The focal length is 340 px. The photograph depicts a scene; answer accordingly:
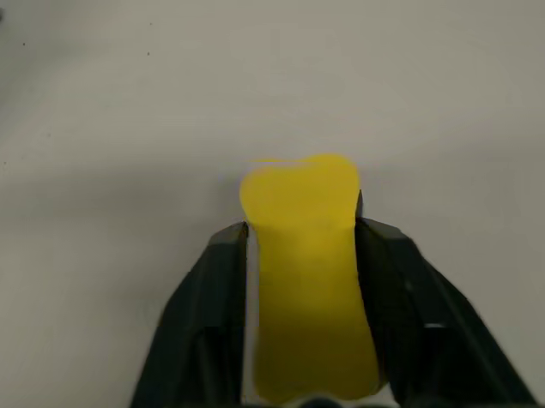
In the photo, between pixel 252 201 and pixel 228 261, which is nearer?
pixel 228 261

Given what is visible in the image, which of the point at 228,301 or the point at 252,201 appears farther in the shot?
the point at 252,201

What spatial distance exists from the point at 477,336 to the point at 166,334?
5.7cm

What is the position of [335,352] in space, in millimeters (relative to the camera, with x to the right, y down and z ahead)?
(14, 34, 78)

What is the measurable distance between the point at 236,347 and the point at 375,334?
32 millimetres

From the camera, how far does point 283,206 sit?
3.74 inches

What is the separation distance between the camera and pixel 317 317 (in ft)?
0.268

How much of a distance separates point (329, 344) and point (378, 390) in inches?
0.55

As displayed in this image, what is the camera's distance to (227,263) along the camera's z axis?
72mm

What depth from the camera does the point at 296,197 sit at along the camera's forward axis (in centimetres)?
9.6

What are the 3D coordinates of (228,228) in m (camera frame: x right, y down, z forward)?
(-0.012, 0.007, 0.095)

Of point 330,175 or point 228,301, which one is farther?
point 330,175

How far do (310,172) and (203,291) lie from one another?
4.9cm

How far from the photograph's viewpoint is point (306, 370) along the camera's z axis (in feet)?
0.251

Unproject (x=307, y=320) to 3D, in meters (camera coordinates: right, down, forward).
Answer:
(0.008, 0.028, 0.081)

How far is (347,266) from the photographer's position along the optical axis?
0.086 meters

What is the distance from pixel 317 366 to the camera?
77mm

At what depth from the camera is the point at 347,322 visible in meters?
0.081

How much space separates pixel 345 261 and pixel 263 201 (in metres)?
0.028

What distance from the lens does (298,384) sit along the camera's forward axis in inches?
2.95
